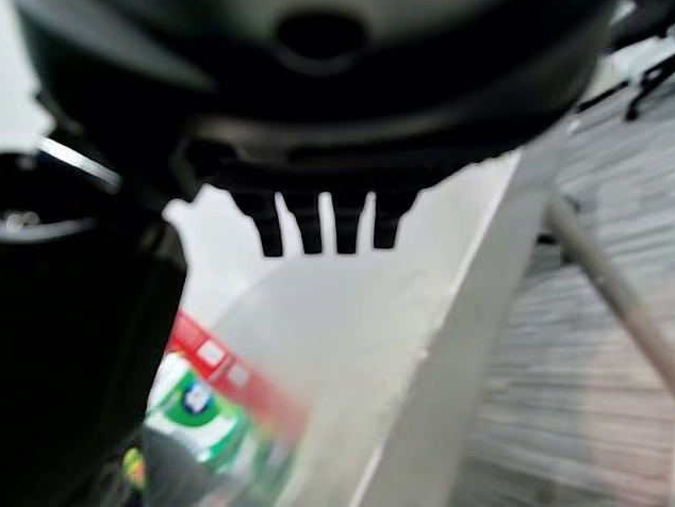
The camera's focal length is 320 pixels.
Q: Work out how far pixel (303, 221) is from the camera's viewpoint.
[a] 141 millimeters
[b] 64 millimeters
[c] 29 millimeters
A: a
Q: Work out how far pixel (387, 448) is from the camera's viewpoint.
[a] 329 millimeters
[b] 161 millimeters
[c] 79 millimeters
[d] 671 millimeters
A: b
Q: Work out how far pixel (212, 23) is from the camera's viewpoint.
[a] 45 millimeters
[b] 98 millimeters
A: a
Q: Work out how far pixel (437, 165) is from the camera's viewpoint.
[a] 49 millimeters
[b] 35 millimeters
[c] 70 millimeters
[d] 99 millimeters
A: c
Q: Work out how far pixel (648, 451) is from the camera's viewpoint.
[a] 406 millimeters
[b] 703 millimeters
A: b
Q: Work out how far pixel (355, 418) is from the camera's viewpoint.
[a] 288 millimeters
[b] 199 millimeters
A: b
